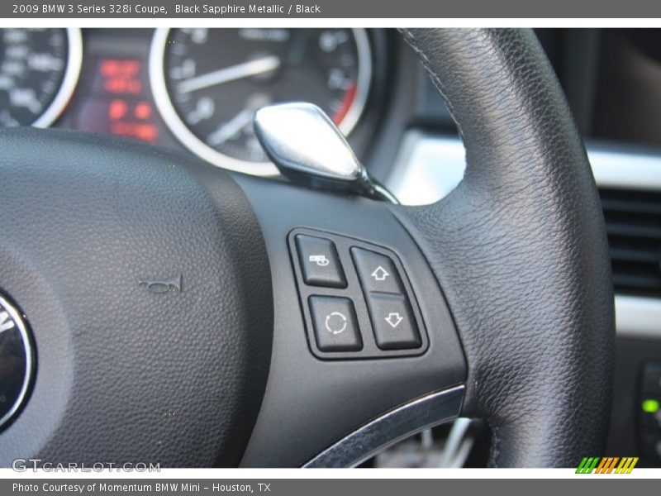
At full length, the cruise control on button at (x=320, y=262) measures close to 2.0cm.
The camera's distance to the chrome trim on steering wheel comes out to 37.7cm.
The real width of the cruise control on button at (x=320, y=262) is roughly 1.2cm.
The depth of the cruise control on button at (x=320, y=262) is 37.7cm.
